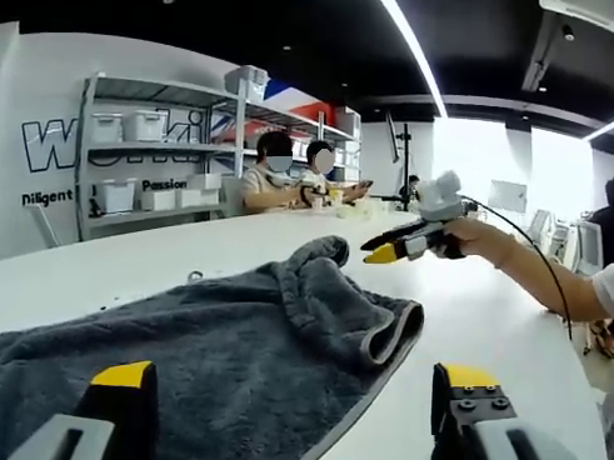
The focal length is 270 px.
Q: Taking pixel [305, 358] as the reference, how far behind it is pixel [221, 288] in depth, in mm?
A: 126 millimetres.
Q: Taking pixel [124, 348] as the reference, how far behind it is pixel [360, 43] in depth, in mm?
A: 2975 millimetres.
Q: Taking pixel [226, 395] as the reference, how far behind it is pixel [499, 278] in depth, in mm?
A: 296 millimetres.
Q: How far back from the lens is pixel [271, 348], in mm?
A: 243 millimetres.
